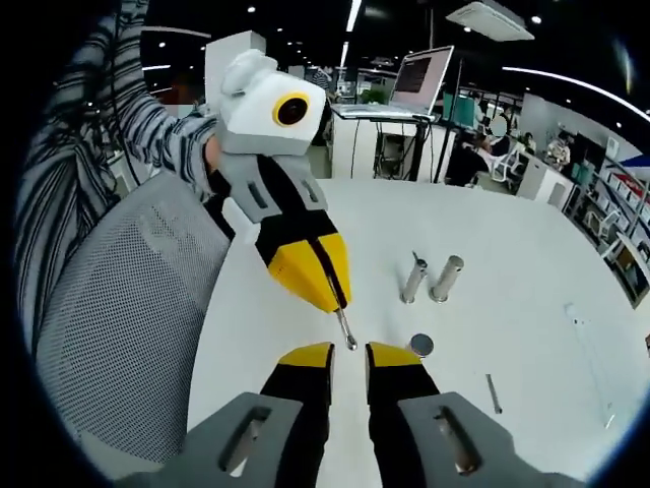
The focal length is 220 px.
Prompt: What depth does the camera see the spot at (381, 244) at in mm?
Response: 329 millimetres

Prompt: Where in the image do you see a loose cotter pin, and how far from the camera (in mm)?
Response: (493, 393), 145 millimetres

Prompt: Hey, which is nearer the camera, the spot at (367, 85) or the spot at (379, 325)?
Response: The spot at (379, 325)

